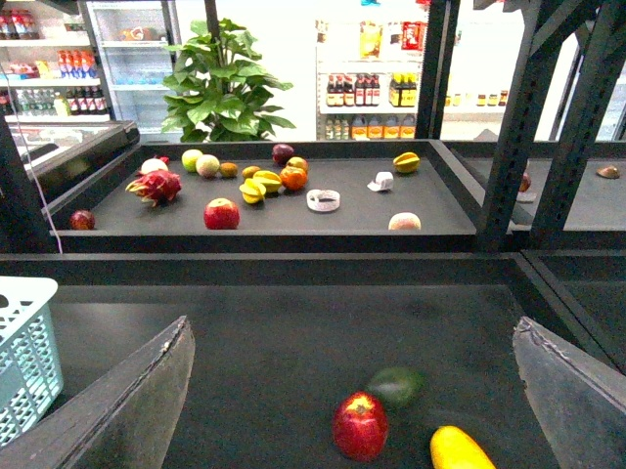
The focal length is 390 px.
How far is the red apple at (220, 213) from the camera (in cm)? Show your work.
Real size: about 8.9 cm
Opposite edges: (204, 213), (239, 213)
Size in pixels = 239 - 204 = 35 px
Depth = focal length * real size / size in pixels = 390 * 8.9 / 35 = 99.2 cm
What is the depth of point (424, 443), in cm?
54.5
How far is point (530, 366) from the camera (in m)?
0.093
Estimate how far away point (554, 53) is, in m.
0.662
